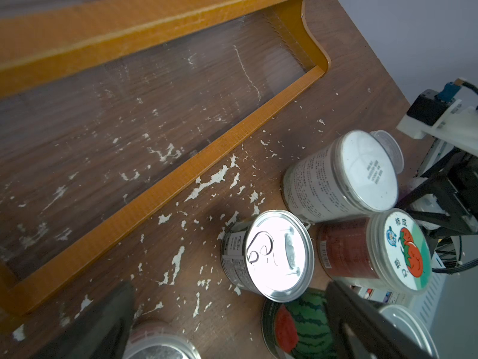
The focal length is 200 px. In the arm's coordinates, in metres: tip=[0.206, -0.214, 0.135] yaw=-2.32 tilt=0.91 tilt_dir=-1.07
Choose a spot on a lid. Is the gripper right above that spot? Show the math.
Lid: pixel (279, 255)
Spot straight below the gripper: (180, 275)
Error right in the picture ≈ 0.078 m
Error up in the picture ≈ 0.018 m
Picture right, in the arm's axes = (cos(yaw), sin(yaw)) = (cos(-2.32), sin(-2.32)) = (-0.681, -0.732)
Picture up, in the arm's axes = (-sin(yaw), cos(yaw)) = (0.732, -0.681)
Move = error right × picture right + error up × picture up = 0.078 × (-0.681, -0.732) + 0.018 × (0.732, -0.681) = (-0.040, -0.069) m
Goal = tip + move = (0.206, -0.214) + (-0.040, -0.069) = (0.166, -0.283) m
Length of the move = √((-0.040)² + (-0.069)²) = 0.080 m
Lined up (within 0.02 m)? 0.080 ≥ 0.02, so no
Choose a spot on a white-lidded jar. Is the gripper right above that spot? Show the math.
White-lidded jar: pixel (341, 183)
Spot straight below the gripper: (180, 275)
Error right in the picture ≈ 0.135 m
Error up in the picture ≈ 0.079 m
Picture right, in the arm's axes = (cos(yaw), sin(yaw)) = (cos(-2.32), sin(-2.32)) = (-0.681, -0.732)
Picture up, in the arm's axes = (-sin(yaw), cos(yaw)) = (0.732, -0.681)
Move = error right × picture right + error up × picture up = 0.135 × (-0.681, -0.732) + 0.079 × (0.732, -0.681) = (-0.034, -0.153) m
Goal = tip + move = (0.206, -0.214) + (-0.034, -0.153) = (0.172, -0.367) m
Length of the move = √((-0.034)² + (-0.153)²) = 0.157 m
Lined up (within 0.02 m)? 0.157 ≥ 0.02, so no
